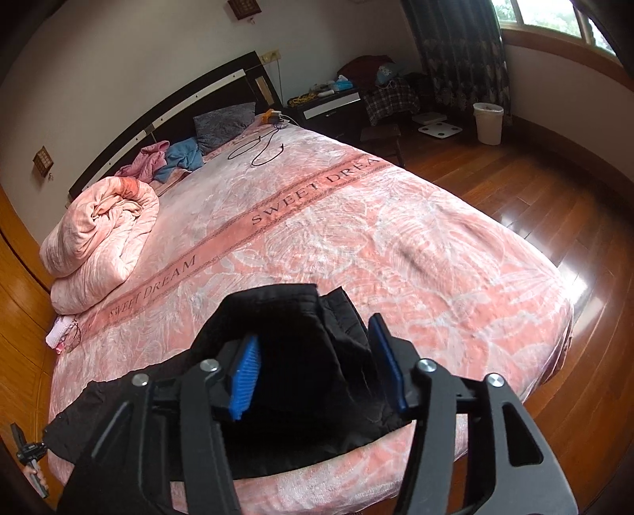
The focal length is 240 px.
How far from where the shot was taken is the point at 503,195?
0.95 m

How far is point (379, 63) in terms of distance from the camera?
4.625 feet

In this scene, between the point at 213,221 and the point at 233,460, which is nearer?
the point at 233,460

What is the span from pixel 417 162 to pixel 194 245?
1.37 m

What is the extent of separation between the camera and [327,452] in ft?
0.62

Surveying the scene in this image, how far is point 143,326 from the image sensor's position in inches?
18.16

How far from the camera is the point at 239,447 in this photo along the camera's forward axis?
212 millimetres

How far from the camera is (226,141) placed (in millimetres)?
1342

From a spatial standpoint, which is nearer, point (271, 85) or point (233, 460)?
point (233, 460)

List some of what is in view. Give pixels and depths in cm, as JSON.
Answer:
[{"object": "bed", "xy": [396, 246], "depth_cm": 37.3}]

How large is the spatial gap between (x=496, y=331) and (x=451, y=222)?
0.702 ft

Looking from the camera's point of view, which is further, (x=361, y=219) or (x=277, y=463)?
(x=361, y=219)

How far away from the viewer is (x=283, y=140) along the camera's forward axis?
996mm

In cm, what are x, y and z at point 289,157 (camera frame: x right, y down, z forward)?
(-10.1, -35.6, 79.3)

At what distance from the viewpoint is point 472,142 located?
135.6cm

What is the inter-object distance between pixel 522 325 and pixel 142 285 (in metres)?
0.88

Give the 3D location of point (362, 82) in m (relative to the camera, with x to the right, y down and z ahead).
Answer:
(0.335, -1.349, 1.462)

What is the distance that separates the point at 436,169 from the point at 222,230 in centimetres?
126.0
